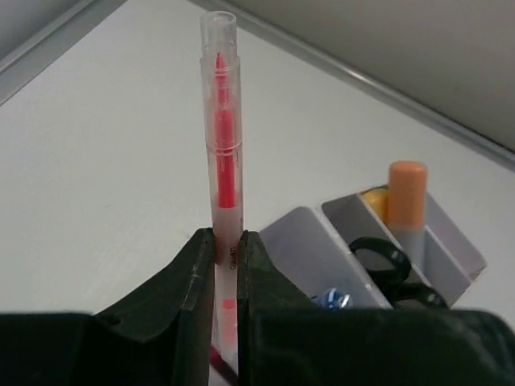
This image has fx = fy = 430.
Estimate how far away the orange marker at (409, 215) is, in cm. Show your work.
Physical size ≈ 2.4 cm
Edge pixels: (387, 215), (424, 216)
Size in pixels = sqrt((424 - 387)^2 + (216 - 215)^2) = 37 px
Depth = focal length * physical size / size in pixels = 430 * 2.4 / 37 = 27.9 cm
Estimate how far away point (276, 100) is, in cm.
47.2
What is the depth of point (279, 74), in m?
0.493
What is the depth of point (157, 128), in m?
0.417
